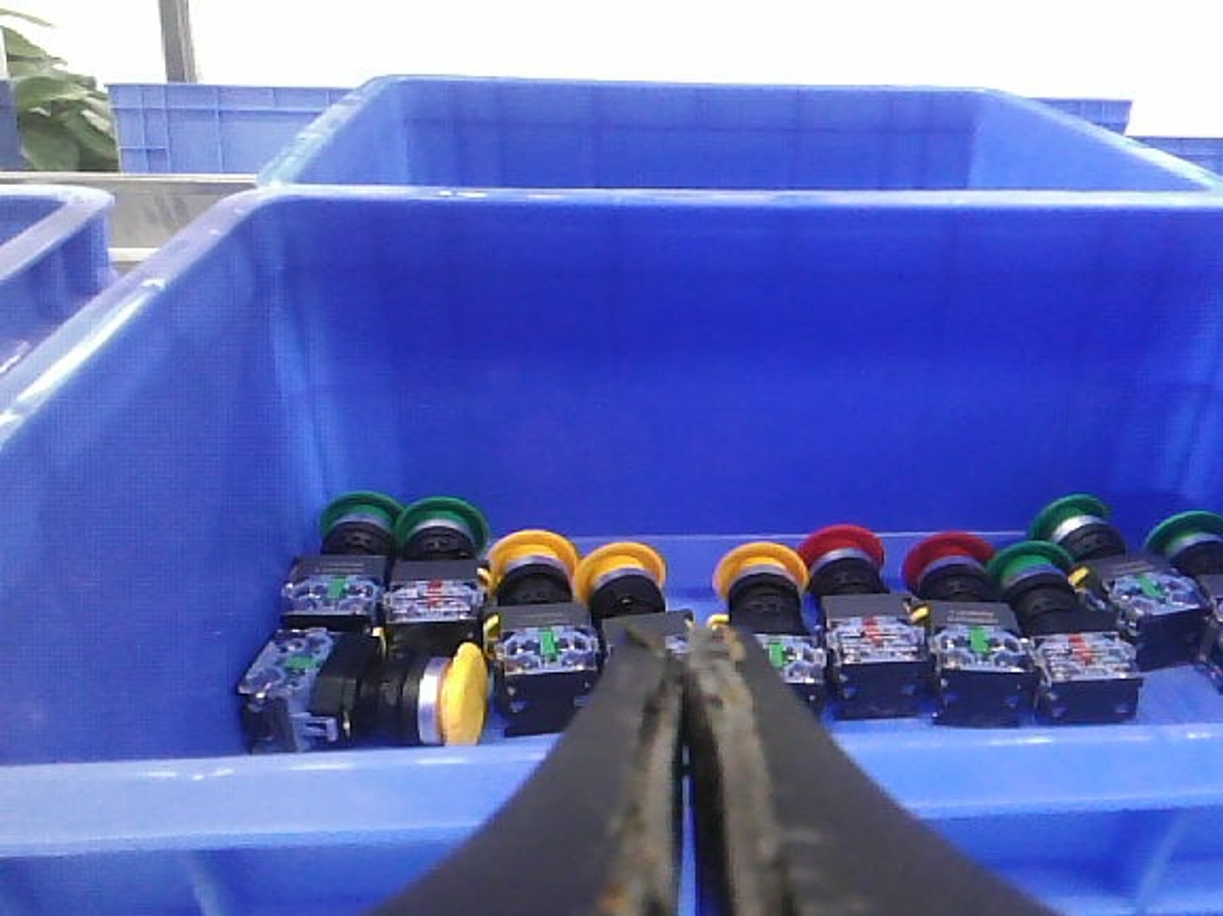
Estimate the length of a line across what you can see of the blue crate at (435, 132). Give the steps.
True size ≈ 43.3 cm
Edge pixels: (309, 129), (1133, 144)
Size in pixels = √((1133 − 309)² + (144 − 129)²) = 824 px
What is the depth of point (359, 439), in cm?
44.0
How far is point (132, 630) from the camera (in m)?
0.272
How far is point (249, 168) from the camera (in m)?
1.307
